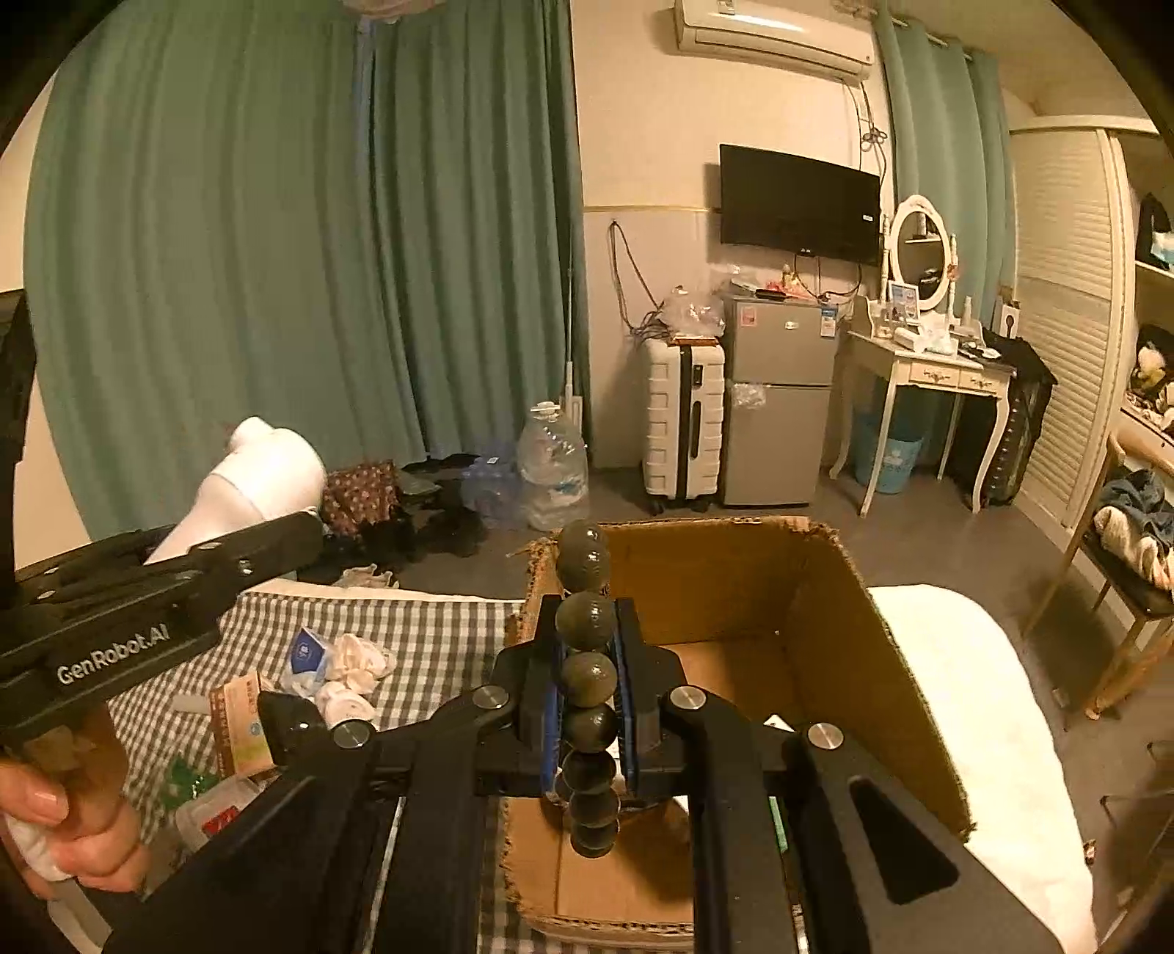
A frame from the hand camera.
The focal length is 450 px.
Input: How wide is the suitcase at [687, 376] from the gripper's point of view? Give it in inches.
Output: 10.6 in
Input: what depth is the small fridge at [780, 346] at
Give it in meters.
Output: 1.396 m
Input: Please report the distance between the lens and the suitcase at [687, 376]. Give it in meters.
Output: 1.457 m
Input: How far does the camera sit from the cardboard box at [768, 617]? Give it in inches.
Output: 15.0 in
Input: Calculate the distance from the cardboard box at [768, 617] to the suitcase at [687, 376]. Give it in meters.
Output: 1.199 m
